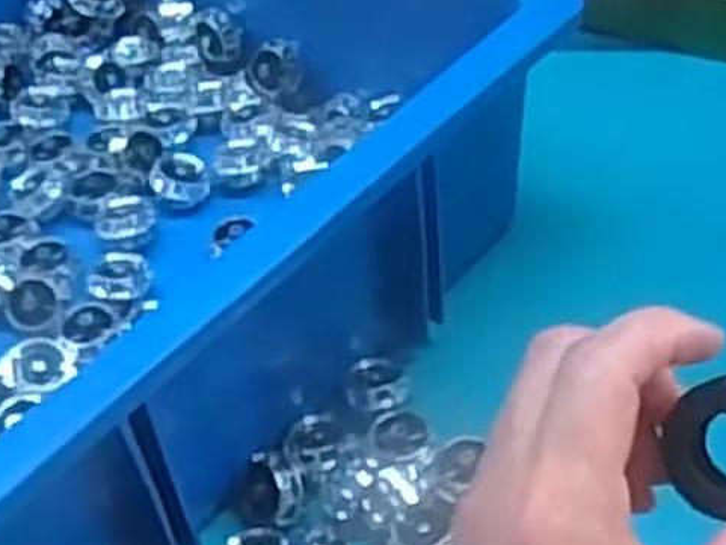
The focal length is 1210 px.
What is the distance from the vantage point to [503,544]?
11.14 inches

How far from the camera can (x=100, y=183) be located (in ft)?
1.730

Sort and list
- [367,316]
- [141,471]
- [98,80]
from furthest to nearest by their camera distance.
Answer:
[98,80] > [367,316] > [141,471]

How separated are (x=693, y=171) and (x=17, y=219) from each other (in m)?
0.297

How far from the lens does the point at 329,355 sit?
446 mm

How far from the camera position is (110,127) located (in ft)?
1.796

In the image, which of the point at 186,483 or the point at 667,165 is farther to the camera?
the point at 667,165

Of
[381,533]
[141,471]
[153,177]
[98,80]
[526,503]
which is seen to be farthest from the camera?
[98,80]

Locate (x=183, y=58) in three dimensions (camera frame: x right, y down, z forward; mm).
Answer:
(-86, -103, 585)

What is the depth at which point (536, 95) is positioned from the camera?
615mm

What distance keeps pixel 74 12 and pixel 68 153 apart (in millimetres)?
114

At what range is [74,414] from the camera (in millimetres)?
326

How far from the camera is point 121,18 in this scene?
619 mm

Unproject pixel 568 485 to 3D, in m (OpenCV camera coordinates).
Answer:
(0.047, 0.049, 0.277)

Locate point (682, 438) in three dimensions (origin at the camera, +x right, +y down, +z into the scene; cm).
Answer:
(8.6, 4.5, 32.2)

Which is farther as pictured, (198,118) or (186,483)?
(198,118)

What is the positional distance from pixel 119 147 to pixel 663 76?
276 mm

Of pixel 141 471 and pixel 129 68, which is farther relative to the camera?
pixel 129 68

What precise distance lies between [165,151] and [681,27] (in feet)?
0.822

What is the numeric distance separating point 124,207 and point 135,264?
0.121 ft

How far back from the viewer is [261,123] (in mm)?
547

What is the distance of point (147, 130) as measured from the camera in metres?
0.535

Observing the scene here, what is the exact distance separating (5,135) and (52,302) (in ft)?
0.383
